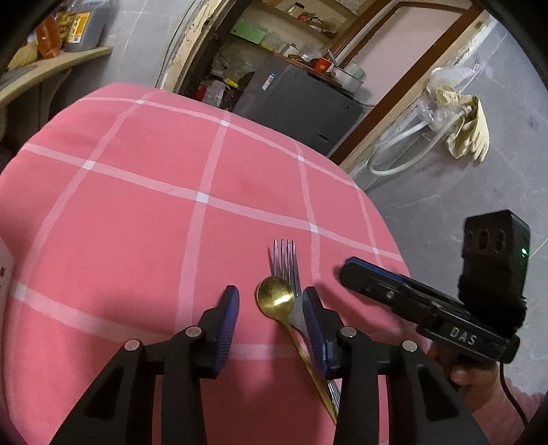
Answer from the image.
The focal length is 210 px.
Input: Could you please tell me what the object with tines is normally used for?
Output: Eating food
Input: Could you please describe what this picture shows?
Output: Black gripper fingers are positioned over a few pieces of cutlery on a pink checked surface, with another black gripper at the right and a cluttered room behind.
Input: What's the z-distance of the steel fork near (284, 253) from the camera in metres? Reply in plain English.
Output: The distance from the camera to the steel fork near (284, 253) is 0.158 m.
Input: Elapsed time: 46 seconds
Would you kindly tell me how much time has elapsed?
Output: 46 seconds
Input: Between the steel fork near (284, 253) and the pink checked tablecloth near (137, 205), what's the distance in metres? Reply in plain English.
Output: The estimated distance from the pink checked tablecloth near (137, 205) to the steel fork near (284, 253) is 0.112 m.
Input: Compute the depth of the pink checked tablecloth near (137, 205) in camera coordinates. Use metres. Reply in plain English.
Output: Along the camera's viewing axis, the pink checked tablecloth near (137, 205) is 0.119 m out.
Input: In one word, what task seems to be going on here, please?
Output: Grasping
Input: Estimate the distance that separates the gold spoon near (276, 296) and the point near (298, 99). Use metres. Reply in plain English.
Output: Taking depth into account, the gold spoon near (276, 296) and the point near (298, 99) are 0.978 m apart.
